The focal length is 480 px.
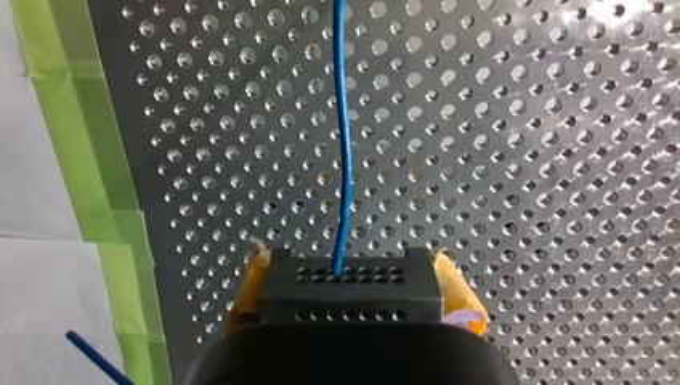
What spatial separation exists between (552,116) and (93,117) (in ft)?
0.954

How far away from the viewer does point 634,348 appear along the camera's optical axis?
1.137ft

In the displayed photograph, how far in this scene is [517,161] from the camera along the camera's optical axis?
11.91 inches

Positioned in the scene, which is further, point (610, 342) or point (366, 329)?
point (610, 342)

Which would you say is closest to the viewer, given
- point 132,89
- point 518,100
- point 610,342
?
point 518,100

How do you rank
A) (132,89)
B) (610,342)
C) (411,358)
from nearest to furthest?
1. (411,358)
2. (132,89)
3. (610,342)

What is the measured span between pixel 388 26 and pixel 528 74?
8.6cm

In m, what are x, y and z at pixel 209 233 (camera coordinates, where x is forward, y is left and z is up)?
(0.345, 0.095, -0.020)

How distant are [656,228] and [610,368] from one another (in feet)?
0.372

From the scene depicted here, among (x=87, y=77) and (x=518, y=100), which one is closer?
(x=518, y=100)

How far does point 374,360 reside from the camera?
7.8 cm

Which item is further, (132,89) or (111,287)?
(111,287)

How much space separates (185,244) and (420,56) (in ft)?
0.683

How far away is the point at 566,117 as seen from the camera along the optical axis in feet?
0.950

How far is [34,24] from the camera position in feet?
0.985

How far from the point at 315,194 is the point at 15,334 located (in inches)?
11.70

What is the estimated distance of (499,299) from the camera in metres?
0.342

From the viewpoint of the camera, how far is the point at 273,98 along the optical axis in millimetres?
302

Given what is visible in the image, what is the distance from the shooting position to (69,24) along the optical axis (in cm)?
29.8

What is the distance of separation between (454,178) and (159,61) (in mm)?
200

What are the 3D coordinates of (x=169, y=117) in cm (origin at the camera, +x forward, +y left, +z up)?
(31.4, 11.2, 5.7)

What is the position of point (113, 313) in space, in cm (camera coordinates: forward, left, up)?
(38.2, 18.1, -8.5)

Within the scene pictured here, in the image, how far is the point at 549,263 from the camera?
12.89 inches
